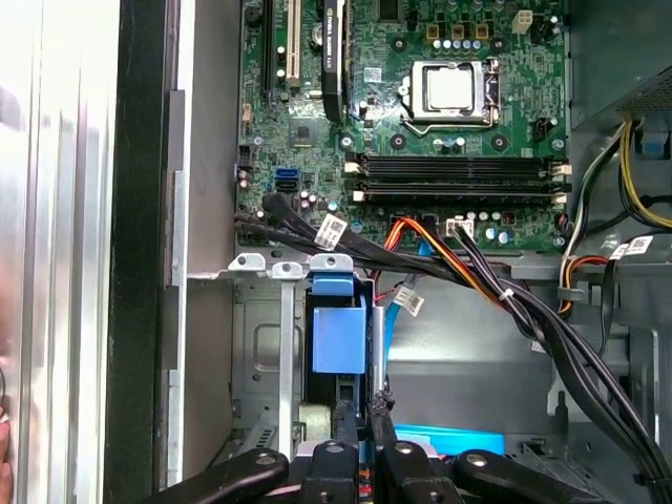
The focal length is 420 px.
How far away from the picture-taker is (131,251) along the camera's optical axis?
152 mm

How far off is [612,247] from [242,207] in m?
0.28

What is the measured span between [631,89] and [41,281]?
0.44m

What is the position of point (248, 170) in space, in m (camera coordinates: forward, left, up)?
(0.308, 0.065, 0.064)

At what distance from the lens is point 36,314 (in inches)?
13.02

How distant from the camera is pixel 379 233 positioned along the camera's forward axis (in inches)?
12.04

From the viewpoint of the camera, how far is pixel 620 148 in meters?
0.29

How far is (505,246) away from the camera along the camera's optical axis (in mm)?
305

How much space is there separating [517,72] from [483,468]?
296mm

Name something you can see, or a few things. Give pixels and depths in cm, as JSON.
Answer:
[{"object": "disk", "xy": [339, 334], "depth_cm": 16.6}]

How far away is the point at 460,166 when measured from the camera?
300 millimetres

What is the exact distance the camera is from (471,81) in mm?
305

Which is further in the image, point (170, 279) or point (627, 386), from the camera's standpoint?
point (627, 386)

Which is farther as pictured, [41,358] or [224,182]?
[41,358]

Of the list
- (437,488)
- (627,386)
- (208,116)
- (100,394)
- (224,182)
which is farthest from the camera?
(100,394)

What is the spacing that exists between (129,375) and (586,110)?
1.080ft

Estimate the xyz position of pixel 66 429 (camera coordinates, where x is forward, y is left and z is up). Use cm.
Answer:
(32.8, 21.5, -13.8)

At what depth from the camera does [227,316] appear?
30.3 cm
